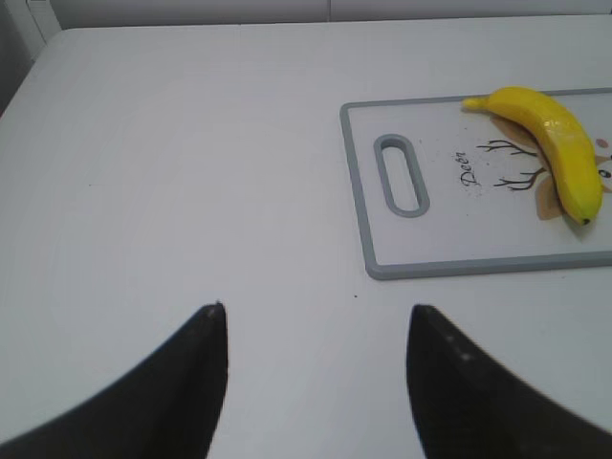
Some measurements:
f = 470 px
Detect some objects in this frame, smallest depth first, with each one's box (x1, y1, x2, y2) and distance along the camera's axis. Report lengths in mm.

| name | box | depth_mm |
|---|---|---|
| yellow banana | [463, 87, 602, 225] | 435 |
| gray white cutting board | [340, 89, 612, 279] | 446 |

